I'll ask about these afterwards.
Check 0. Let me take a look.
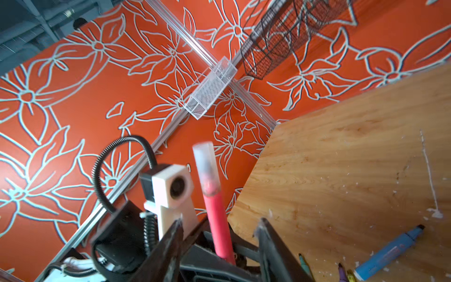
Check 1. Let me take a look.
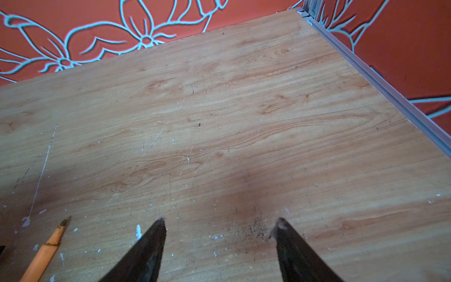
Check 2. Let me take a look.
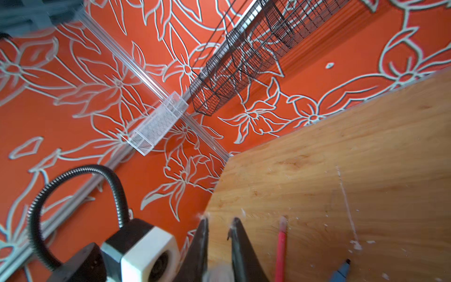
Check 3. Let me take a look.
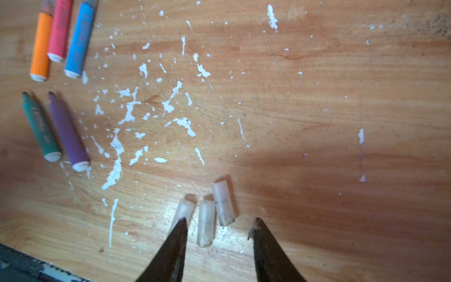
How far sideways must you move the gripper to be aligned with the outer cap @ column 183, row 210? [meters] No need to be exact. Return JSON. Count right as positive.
{"right_m": -0.04}

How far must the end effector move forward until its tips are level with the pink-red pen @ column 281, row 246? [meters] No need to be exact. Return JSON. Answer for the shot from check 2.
{"answer_m": 0.15}

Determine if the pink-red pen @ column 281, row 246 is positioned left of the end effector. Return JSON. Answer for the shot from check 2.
{"answer": false}

